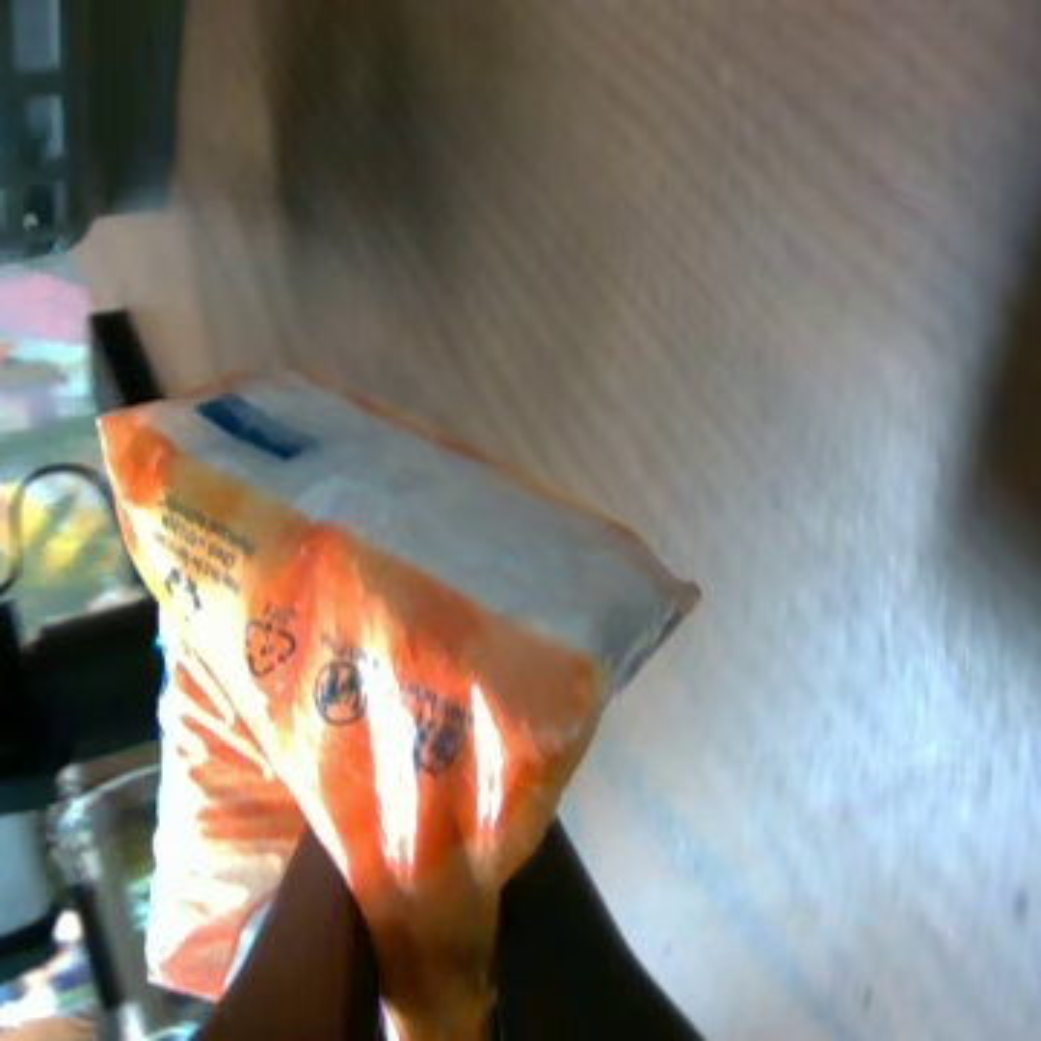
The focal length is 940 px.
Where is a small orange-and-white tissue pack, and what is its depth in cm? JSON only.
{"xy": [412, 611], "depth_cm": 7.9}
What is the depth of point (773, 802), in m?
0.158
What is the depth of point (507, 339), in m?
0.195
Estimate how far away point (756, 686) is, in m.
0.155
